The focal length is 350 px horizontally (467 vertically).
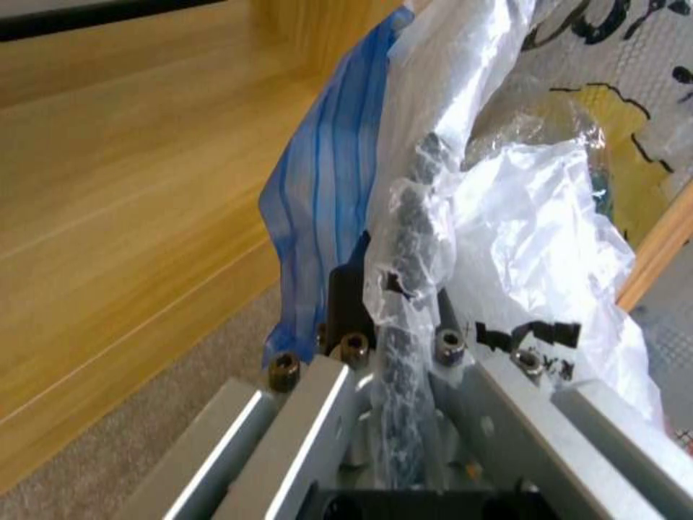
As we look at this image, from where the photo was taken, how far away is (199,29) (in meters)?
0.598

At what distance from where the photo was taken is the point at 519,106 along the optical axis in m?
0.161

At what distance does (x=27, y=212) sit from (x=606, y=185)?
49.2 cm

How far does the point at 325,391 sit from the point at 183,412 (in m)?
0.359

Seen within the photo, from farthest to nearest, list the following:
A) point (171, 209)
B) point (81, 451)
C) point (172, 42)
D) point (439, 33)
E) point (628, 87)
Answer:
point (172, 42) → point (171, 209) → point (81, 451) → point (628, 87) → point (439, 33)

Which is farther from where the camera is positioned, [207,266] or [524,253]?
[207,266]

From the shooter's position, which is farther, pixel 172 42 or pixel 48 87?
pixel 172 42

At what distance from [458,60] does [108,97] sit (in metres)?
0.526

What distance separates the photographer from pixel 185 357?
406mm

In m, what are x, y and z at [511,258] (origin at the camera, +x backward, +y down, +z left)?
(-0.111, 0.000, -0.052)

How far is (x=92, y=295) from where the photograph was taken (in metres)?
0.342

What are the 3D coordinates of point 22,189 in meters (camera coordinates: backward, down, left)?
(-0.374, -0.057, 0.345)

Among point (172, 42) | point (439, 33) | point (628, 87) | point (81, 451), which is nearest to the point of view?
point (439, 33)

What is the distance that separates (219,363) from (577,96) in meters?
0.387

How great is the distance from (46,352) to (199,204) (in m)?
0.186

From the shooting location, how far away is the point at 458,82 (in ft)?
0.306

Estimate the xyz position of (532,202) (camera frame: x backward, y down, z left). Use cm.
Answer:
(-11.6, -1.4, -6.2)

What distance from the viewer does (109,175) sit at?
413 mm

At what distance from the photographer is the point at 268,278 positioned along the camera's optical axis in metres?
0.466

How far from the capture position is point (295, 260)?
0.576ft

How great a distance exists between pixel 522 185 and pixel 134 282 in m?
0.368

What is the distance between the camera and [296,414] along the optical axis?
77 millimetres
